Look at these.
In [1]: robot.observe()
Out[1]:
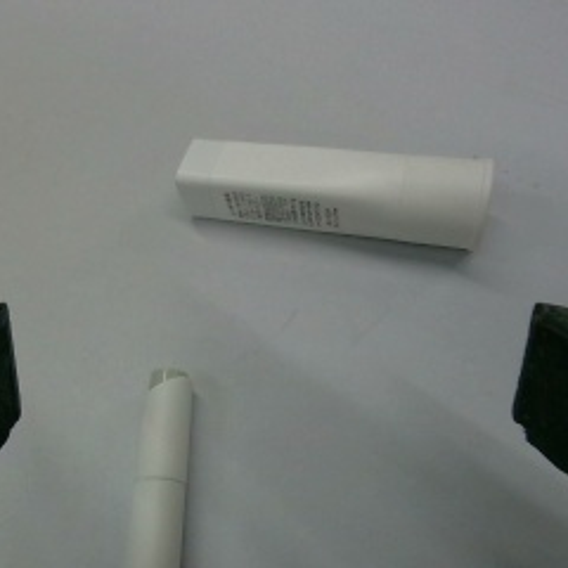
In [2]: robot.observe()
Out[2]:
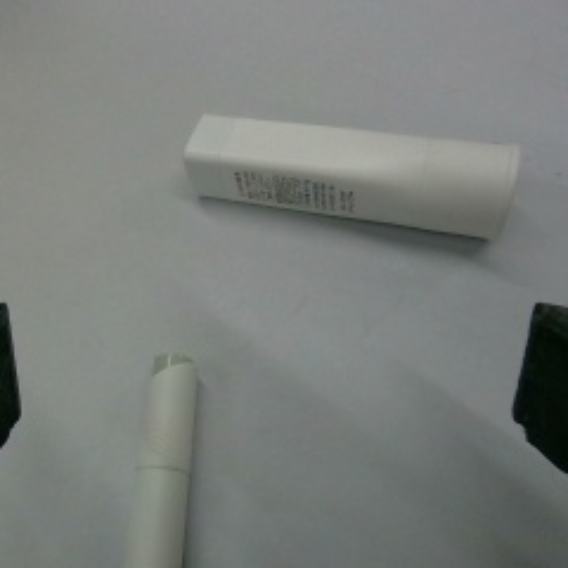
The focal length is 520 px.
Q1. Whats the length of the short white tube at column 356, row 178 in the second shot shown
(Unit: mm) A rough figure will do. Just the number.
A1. 87

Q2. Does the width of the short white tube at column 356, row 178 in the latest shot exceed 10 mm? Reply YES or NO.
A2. YES.

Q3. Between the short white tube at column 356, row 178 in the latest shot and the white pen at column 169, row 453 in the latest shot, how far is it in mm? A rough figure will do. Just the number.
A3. 84

